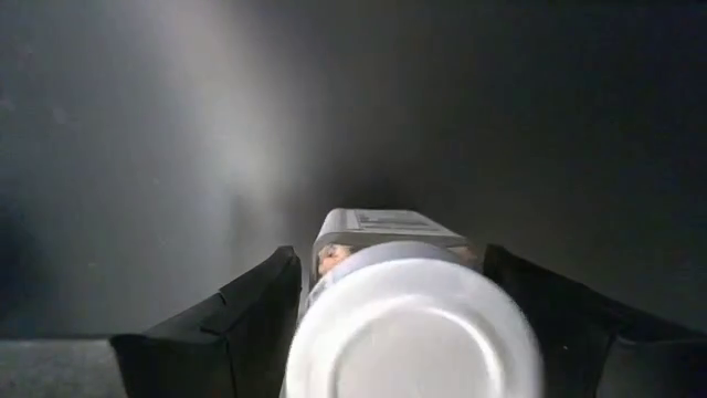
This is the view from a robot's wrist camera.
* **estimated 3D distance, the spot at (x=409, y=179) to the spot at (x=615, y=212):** 10.5 centimetres
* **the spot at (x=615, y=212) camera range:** 17.7 centimetres
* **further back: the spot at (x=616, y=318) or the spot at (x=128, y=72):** The spot at (x=128, y=72)
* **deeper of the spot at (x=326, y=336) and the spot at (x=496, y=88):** The spot at (x=496, y=88)
